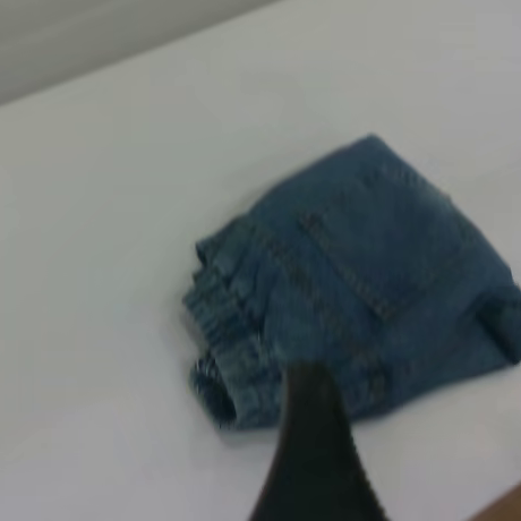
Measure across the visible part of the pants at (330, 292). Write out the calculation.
True size ≈ 26.4 cm
Edges: (198, 343), (482, 235)
Size in the image = √((482 − 198)² + (343 − 235)²) = 304 px
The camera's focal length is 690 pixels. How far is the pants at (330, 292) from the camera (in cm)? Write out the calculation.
Depth = focal length × true size / size in the image = 690 × 26.4 / 304 = 59.9 cm
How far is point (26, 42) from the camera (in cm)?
73.0
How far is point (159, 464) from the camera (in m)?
0.53
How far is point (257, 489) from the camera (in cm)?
52.5
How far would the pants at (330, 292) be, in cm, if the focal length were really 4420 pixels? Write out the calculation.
Depth = focal length × true size / size in the image = 4420 × 26.4 / 304 = 383.8 cm
